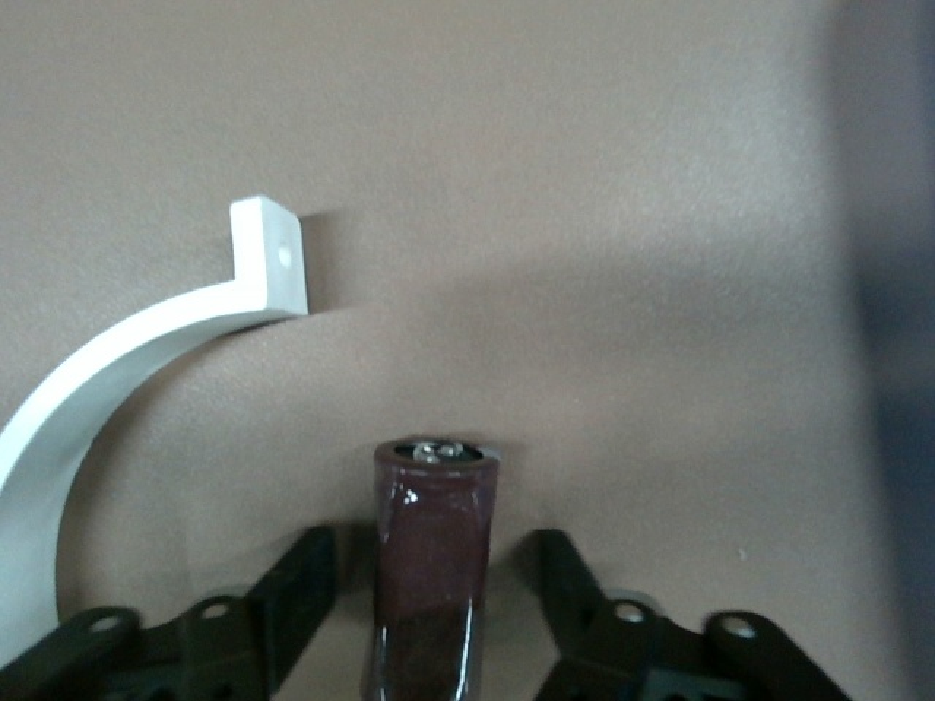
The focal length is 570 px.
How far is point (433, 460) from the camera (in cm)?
12.9
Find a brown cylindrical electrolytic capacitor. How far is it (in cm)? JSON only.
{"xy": [436, 485], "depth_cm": 12.4}
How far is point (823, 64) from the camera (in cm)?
13.9
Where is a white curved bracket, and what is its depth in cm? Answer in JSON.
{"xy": [47, 438], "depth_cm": 13.1}
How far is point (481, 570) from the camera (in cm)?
12.9
